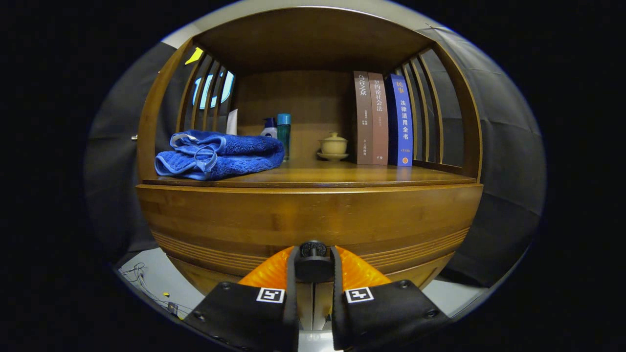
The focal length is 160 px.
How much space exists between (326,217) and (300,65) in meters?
0.520

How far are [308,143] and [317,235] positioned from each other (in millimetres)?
376

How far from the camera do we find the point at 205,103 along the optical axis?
274 mm

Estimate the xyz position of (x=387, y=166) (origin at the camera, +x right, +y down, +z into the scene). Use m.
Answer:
(0.144, -0.038, 0.302)

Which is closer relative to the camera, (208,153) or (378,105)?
(208,153)

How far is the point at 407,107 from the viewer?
281mm

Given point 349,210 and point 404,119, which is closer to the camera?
point 349,210

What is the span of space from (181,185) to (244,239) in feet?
0.344

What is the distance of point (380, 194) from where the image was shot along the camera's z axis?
137 millimetres

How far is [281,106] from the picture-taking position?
0.431 meters

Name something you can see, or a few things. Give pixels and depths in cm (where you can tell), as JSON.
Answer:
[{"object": "drawer knob", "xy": [313, 249]}, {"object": "brown book", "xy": [362, 117], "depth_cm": 30.6}, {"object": "blue book", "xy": [402, 122], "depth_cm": 29.3}]

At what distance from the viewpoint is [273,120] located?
0.399 m

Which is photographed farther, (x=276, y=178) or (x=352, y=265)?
(x=276, y=178)

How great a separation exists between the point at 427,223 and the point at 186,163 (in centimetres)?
29.5

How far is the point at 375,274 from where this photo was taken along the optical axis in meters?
0.084

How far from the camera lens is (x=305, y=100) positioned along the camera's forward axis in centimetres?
43.2

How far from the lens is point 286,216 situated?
136 mm

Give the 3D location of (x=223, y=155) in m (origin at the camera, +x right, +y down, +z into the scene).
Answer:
(-0.112, -0.037, 0.169)
